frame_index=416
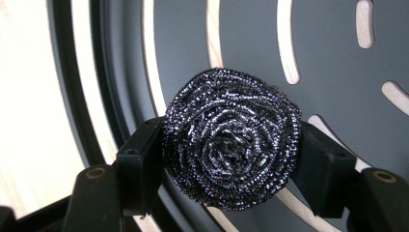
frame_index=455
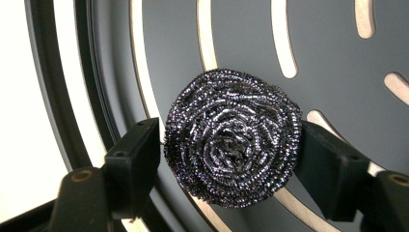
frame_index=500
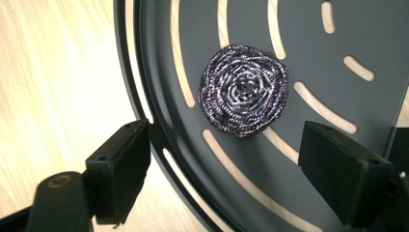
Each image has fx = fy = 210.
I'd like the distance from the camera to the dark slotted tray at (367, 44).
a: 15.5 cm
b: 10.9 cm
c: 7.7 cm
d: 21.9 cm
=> a
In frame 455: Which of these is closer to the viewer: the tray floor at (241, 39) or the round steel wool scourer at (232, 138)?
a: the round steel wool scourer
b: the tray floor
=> a
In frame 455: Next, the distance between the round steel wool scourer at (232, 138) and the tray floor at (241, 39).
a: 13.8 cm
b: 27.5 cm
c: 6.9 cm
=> c
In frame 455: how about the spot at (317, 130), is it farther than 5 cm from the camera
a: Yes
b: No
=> a
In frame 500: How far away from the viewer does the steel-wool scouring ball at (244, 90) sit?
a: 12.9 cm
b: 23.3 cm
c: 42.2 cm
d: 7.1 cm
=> a
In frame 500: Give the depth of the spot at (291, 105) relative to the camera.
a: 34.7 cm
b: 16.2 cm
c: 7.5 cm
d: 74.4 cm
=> b
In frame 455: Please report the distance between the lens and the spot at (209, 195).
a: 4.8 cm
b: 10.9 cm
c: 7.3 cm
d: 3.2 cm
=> c
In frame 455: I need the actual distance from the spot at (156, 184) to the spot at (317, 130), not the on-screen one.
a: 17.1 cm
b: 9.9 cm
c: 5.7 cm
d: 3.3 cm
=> b
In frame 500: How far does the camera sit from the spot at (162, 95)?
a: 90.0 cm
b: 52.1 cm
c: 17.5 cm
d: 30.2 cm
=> c
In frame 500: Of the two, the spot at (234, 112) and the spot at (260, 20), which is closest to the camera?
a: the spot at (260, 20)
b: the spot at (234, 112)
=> b
